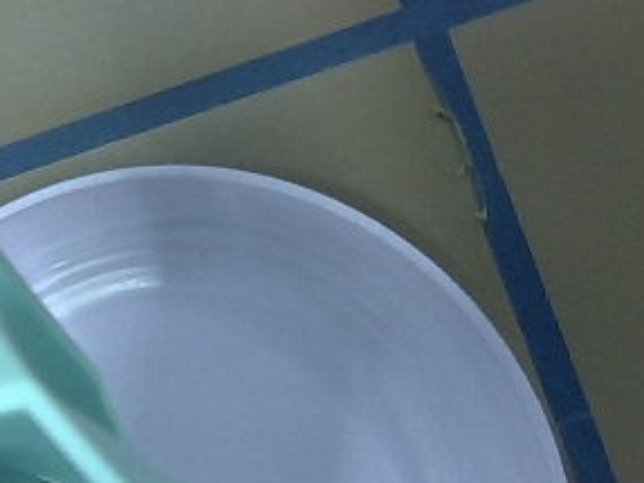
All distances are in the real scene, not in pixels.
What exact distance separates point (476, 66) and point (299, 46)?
0.163 feet

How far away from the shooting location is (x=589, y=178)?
29.6 cm

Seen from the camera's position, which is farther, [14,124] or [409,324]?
[14,124]

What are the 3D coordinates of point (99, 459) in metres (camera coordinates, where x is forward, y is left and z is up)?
(0.122, 0.027, -0.026)

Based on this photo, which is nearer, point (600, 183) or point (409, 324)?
point (409, 324)

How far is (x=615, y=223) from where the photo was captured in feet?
0.965

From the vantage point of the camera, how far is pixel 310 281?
0.277m

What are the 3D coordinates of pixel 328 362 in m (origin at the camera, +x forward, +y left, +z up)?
(0.278, -0.002, -0.032)

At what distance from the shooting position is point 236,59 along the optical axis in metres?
0.301

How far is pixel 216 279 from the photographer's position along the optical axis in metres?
0.280

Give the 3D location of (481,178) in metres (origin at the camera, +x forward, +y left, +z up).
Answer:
(0.296, -0.043, 0.017)

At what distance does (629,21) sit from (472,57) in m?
0.044

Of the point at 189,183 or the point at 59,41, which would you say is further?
the point at 59,41

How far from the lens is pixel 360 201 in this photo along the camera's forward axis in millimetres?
295

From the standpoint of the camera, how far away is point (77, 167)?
29.5 cm

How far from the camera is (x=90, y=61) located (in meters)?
0.301

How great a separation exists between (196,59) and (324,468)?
0.121 m

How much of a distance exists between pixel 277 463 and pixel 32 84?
13.0 cm

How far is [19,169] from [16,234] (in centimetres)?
3.4

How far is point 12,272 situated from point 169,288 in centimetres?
9.1

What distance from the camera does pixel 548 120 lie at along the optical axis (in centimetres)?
29.9
